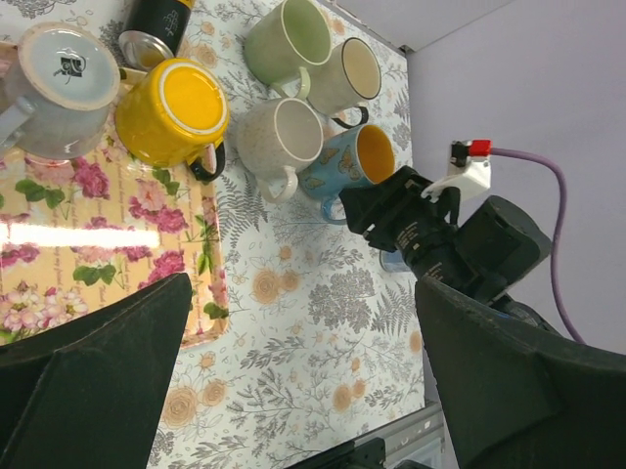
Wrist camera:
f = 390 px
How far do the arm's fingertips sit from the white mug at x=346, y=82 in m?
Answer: 0.448 metres
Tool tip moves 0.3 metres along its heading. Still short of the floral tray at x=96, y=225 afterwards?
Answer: No
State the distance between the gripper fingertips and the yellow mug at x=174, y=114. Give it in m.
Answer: 0.260 metres
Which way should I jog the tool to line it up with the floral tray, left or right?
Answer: Left
